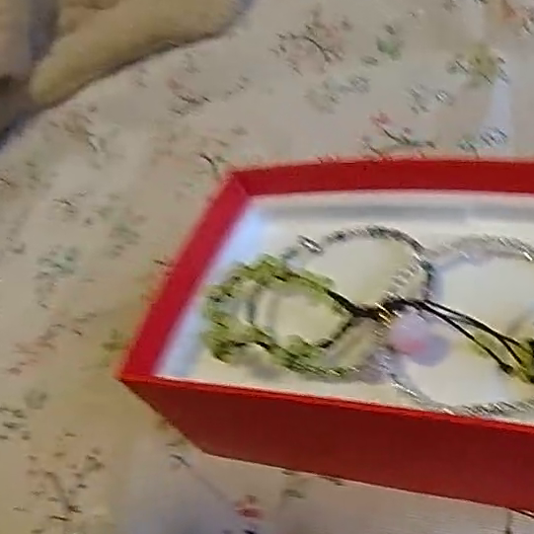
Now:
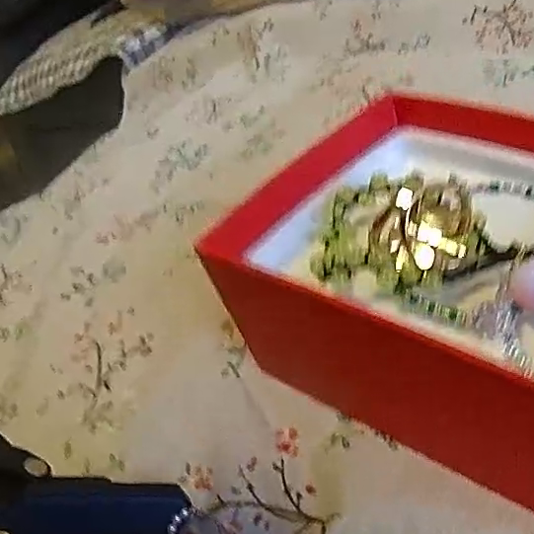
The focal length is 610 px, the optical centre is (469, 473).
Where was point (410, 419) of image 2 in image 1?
[345, 461]
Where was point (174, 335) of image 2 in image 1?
[117, 445]
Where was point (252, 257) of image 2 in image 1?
[163, 367]
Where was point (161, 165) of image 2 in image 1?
[39, 280]
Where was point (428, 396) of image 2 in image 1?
[354, 443]
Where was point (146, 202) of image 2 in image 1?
[40, 322]
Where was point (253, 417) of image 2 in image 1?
[212, 495]
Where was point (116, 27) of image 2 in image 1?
out of view
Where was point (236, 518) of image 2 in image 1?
out of view
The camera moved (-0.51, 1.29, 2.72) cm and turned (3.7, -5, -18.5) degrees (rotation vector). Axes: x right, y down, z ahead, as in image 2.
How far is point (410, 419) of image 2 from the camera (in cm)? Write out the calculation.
In image 1: (345, 461)
Lens distortion: small
Corrected for the turn = (345, 461) rotated by (-3.7, 5, 18.5) degrees = (403, 470)
Shift in y = 470 - 419 = 51 px
Pixels from centre = 470 - 473 = -3 px
Depth = (focal length × move down - pixels from centre × move ahead) / shift = (610 × 1.29 - (-3) × 2.72) / 51 = (786.9 - (-8.16)) / 51 = 795.06 / 51 = 15.6 cm
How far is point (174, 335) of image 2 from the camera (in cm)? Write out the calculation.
In image 1: (117, 445)
Lens distortion: too large to triangulate
Estimated depth ≈ 21.1 cm
